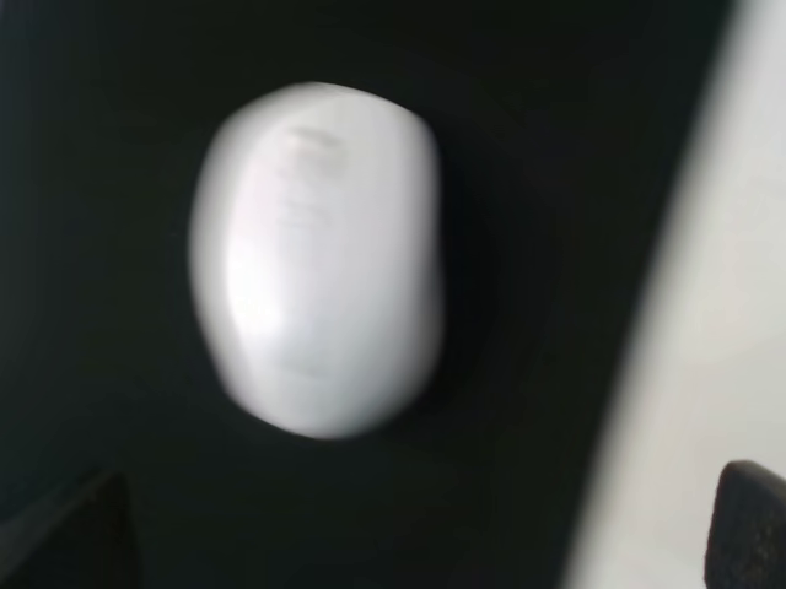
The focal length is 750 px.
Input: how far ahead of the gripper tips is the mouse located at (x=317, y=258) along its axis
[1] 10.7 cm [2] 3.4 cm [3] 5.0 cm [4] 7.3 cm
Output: 1
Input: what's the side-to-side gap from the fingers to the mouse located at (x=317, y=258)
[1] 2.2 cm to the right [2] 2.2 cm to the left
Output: 2
